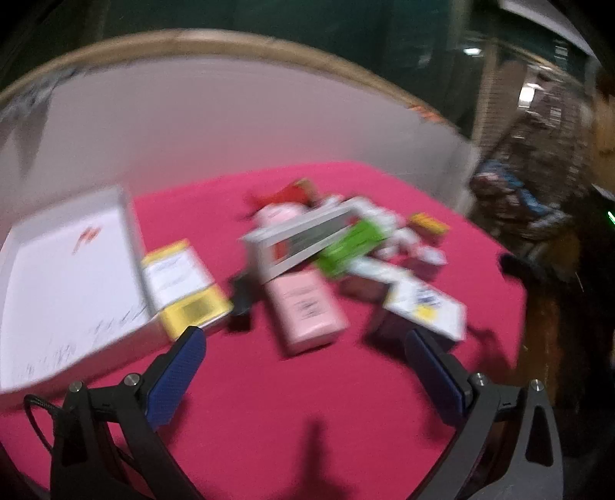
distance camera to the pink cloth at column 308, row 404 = 17 centimeters
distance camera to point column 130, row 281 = 22 centimeters
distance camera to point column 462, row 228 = 49 centimeters
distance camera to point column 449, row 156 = 131 centimeters
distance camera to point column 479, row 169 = 89 centimeters
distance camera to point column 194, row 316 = 19 centimeters
